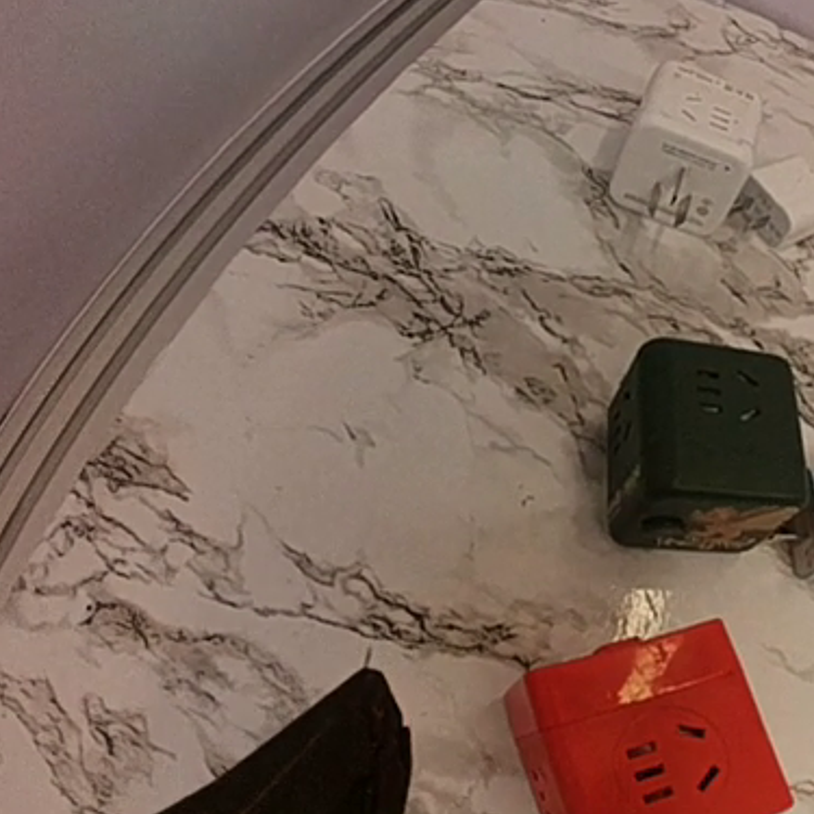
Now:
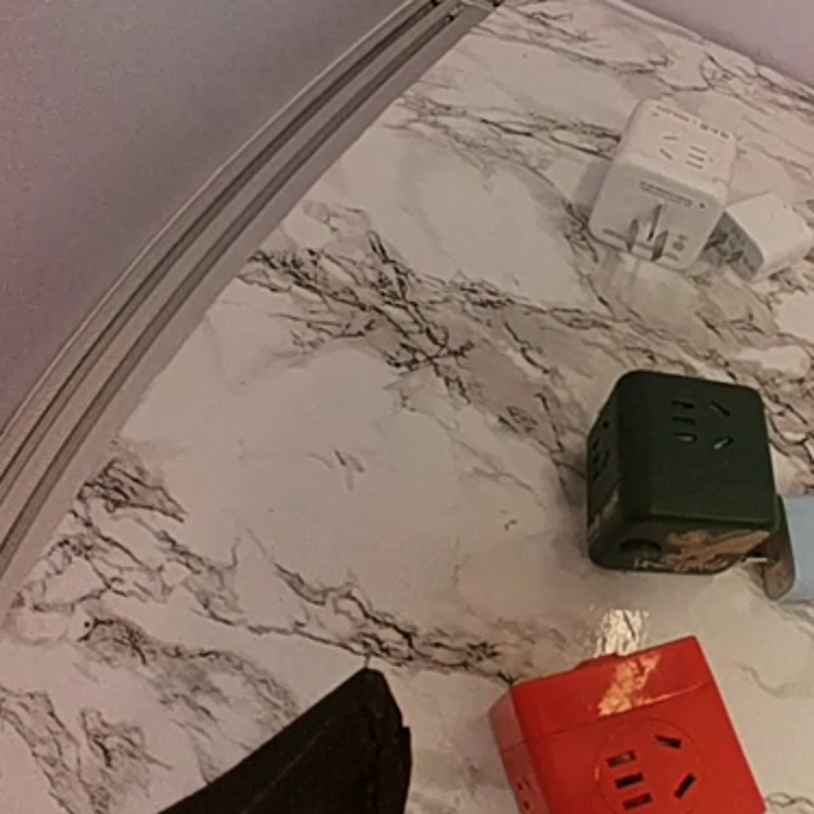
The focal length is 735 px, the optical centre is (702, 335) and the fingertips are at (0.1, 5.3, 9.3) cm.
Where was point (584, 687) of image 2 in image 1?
[603, 674]
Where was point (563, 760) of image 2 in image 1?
[580, 751]
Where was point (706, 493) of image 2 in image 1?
[732, 468]
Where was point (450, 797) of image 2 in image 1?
[463, 787]
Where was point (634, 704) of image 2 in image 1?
[656, 692]
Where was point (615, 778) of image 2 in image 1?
[635, 770]
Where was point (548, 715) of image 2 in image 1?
[564, 703]
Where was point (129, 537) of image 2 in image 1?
[132, 517]
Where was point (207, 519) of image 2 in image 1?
[212, 498]
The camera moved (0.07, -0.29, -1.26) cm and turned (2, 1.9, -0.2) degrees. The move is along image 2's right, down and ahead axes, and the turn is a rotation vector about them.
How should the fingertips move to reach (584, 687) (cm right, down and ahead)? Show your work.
Match in image 1: (603, 674)
Lens distortion: too large to triangulate
Estimated depth ≈ 18.3 cm
Right of the camera ≈ -3.2 cm
Down from the camera ≈ 9.6 cm
Offset = (right, down, depth) - fingertips = (-3.2, 9.6, 18.3) - (0.1, 5.3, 9.3) = (-3.3, 4.3, 9.0) cm
Between the fingers? no
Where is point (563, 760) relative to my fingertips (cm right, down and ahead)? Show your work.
Match in image 1: (580, 751)
Lens distortion: too large to triangulate
Estimated depth ≈ 16.9 cm
Right of the camera ≈ -3.7 cm
Down from the camera ≈ 11.2 cm
Offset = (right, down, depth) - fingertips = (-3.7, 11.2, 16.9) - (0.1, 5.3, 9.3) = (-3.8, 5.9, 7.6) cm
Between the fingers? no
